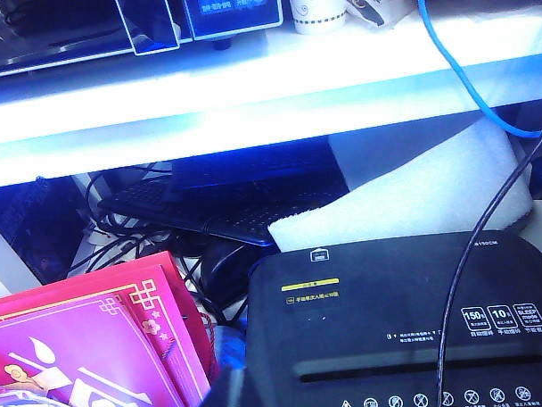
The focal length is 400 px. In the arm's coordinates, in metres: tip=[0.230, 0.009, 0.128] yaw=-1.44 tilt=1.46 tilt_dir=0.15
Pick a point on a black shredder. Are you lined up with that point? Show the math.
Black shredder: pixel (402, 331)
Where the gripper would land, going straight down: below the image
Error right in the image ≈ 0.088 m
Error up in the image ≈ 0.192 m
Image right, in the arm's axes = (cos(yaw), sin(yaw)) = (cos(-1.44), sin(-1.44)) = (0.130, -0.991)
Image up, in the arm's axes = (-sin(yaw), cos(yaw)) = (0.991, 0.130)
Move = error right * image right + error up * image up = 0.088 * (0.130, -0.991) + 0.192 * (0.991, 0.130) = (0.202, -0.062) m
New position = tip + move = (0.230, 0.009) + (0.202, -0.062) = (0.432, -0.053) m
Distance to move = sqrt(0.202^2 + (-0.062)^2) = 0.211 m
Lined up (within 0.02 m)? 0.211 >= 0.02, so no
